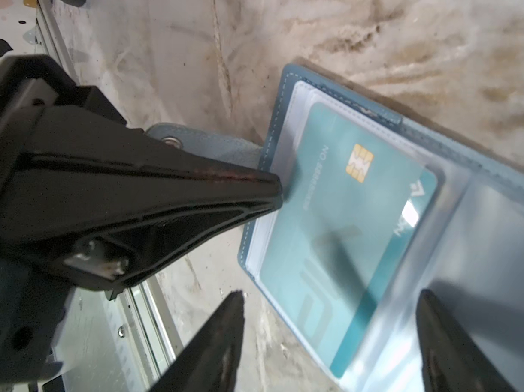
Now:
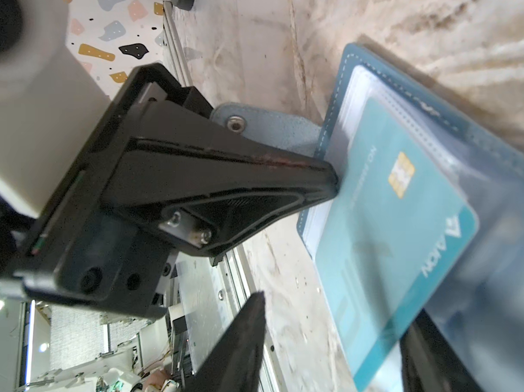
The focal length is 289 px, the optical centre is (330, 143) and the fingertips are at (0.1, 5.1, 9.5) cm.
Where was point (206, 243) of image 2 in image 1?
[123, 273]
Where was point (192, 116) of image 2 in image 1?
[112, 125]
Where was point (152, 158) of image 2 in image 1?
[59, 179]
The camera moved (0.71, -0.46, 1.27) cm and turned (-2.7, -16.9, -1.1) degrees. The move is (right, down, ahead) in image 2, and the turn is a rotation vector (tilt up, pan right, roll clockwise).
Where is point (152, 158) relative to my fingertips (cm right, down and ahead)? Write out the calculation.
Same point in image 1: (59, 179)
Lens distortion: small
Corrected for the turn = (59, 179) rotated by (2.7, 16.9, 1.1) degrees = (188, 156)
Shift in x = 188 - 152 = 36 px
Pixels from centre = 188 - 330 = -142 px
Depth = (focal length · move right - pixels from centre · move ahead) / shift = (289 · 0.71 - (-142) · 1.27) / 36 = (205.19 - (-180.34)) / 36 = 385.53 / 36 = 10.7 cm
Right of the camera = (x - centre x) · depth / focal length = (152 - 330) · 10.7 / 289 = -6.6 cm
Down from the camera = (y - centre y) · depth / focal length = (158 - 143) · 10.7 / 289 = 0.6 cm
From the fingertips = (right, down, depth) - fingertips = (-6.6, 0.6, 10.7) - (0.1, 5.1, 9.5) = (-6.7, -4.5, 1.2) cm
Between the fingers? no
